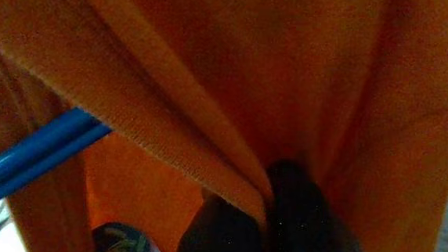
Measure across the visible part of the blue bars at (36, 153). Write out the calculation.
Actual span ≈ 1.1 cm
Opposite edges: (26, 137), (48, 171)
Apparent span = √((48 - 26)² + (171 - 137)²) = 40 px
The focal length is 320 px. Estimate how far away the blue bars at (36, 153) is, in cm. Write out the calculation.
Distance from the camera = focal length · actual span / apparent span = 320 · 1.1 / 40 = 8.8 cm
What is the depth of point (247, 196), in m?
0.064
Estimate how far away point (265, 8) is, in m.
0.066
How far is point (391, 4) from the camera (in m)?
0.069
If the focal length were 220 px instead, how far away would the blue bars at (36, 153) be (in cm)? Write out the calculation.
Distance from the camera = focal length · actual span / apparent span = 220 · 1.1 / 40 = 6.1 cm
